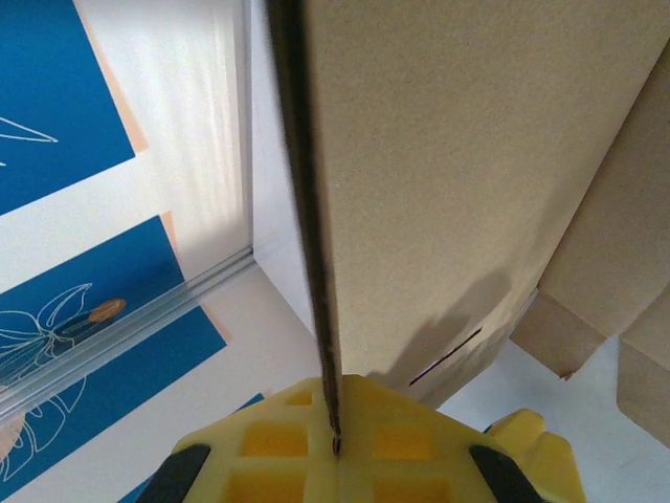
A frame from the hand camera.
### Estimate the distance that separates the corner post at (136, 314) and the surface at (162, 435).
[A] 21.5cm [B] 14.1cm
[A] 21.5cm

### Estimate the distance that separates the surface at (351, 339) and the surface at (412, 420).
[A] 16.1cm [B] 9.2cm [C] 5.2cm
[C] 5.2cm

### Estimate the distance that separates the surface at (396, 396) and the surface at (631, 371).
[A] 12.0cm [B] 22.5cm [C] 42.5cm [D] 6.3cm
[B] 22.5cm

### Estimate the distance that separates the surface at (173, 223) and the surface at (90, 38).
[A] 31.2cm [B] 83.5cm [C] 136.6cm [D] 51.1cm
[A] 31.2cm

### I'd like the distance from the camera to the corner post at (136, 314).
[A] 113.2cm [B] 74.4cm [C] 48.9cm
[B] 74.4cm

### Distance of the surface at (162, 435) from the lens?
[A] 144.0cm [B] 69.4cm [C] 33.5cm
[B] 69.4cm

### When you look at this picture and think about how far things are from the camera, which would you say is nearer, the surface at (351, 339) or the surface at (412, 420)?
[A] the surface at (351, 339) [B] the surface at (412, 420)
[B] the surface at (412, 420)

